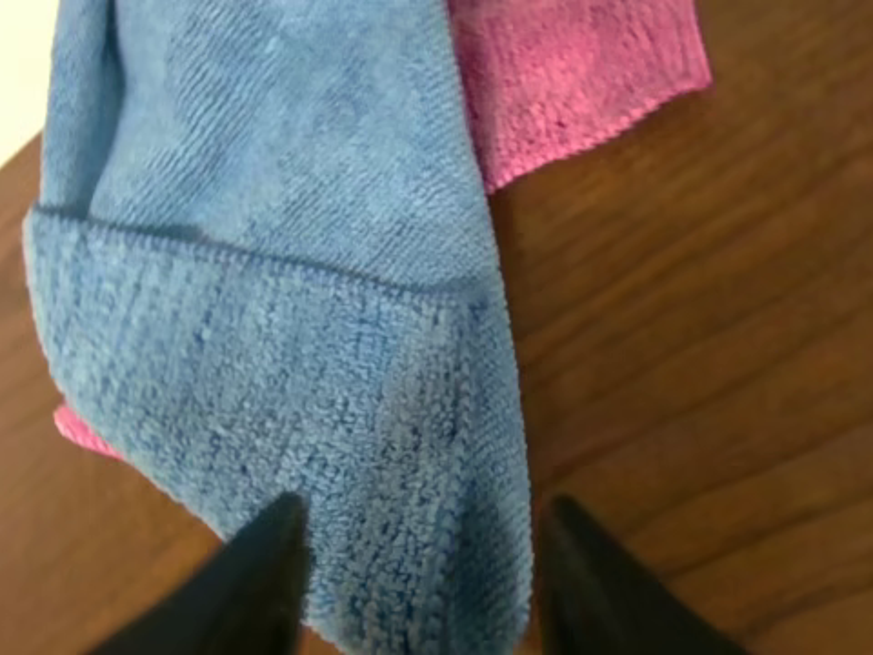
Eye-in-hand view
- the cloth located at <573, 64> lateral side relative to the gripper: Right.
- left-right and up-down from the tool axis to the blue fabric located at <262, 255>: 38 mm left; 27 mm up.
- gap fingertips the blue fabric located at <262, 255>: 79 mm.
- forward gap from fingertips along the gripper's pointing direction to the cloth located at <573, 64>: 88 mm.
